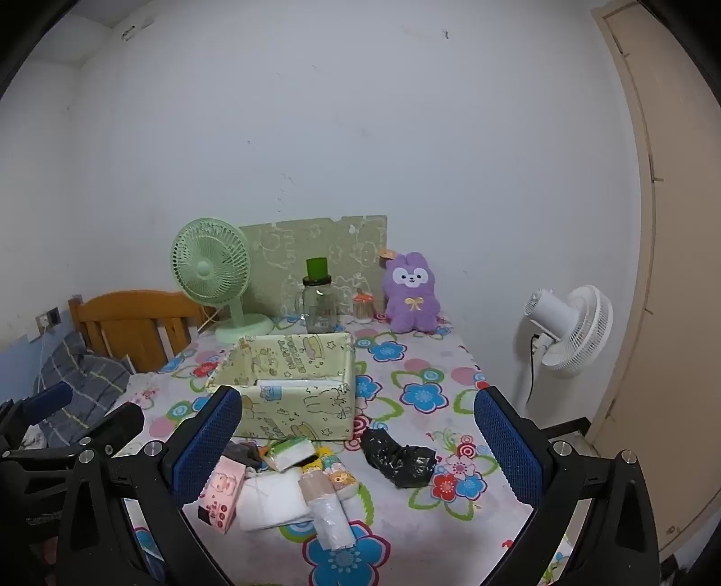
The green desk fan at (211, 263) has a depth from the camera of 55 cm.
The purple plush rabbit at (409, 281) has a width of 12 cm.
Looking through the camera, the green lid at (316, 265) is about 65 cm away.
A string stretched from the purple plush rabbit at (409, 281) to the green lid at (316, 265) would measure 23 cm.
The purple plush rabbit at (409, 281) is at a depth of 69 cm.
